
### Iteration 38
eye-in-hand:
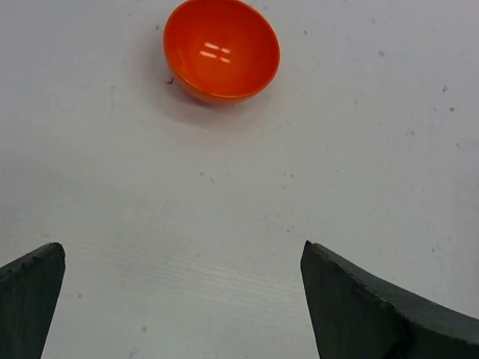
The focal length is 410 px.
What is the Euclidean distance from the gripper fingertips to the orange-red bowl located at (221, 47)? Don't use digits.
three hundred twenty-four millimetres


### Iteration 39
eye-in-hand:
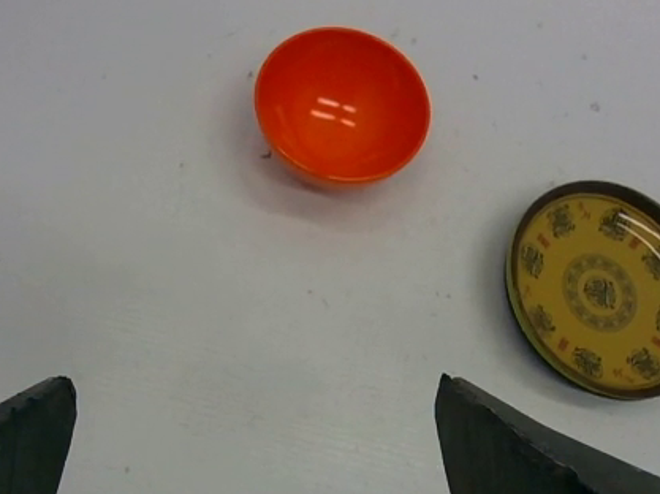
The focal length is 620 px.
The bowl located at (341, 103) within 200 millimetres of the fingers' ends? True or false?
false

